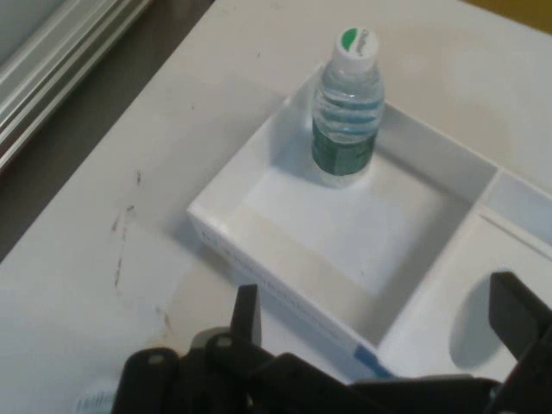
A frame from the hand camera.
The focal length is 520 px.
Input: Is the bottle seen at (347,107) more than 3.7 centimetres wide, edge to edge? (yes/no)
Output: yes
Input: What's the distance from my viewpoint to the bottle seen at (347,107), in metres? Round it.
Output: 0.42
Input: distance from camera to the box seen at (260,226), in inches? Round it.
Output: 20
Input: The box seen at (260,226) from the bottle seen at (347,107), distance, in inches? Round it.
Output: 6
